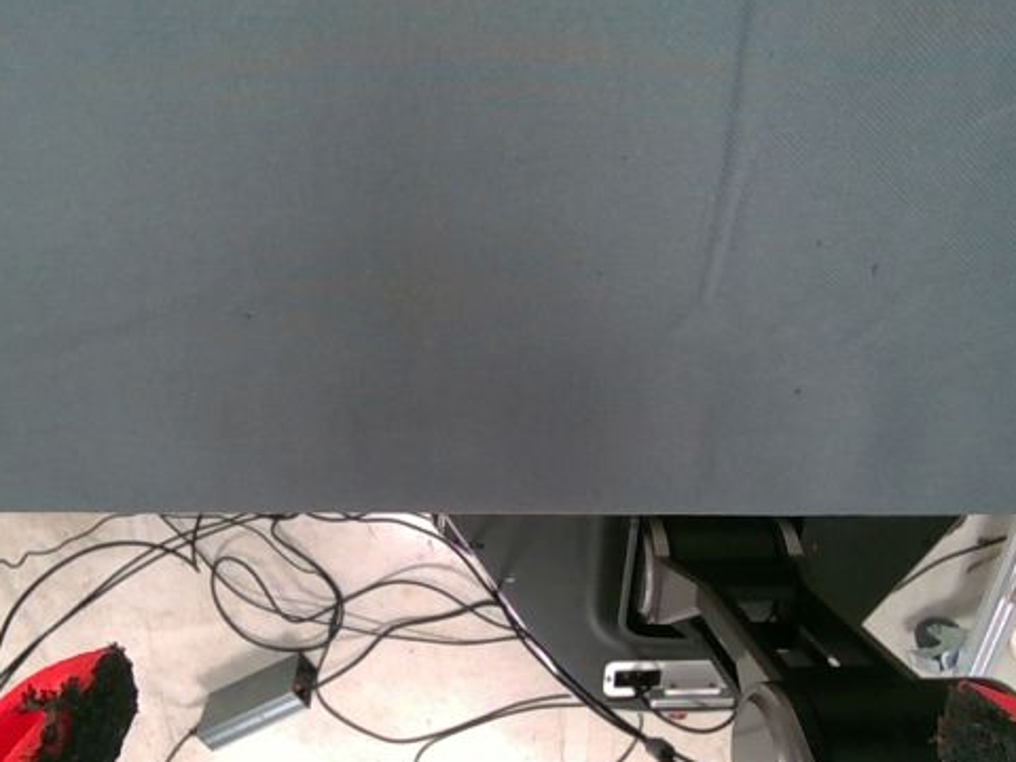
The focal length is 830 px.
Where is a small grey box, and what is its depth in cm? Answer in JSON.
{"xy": [274, 691], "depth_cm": 141.5}
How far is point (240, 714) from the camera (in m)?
1.42
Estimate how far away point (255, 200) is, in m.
0.21
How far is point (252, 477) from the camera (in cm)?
24.7
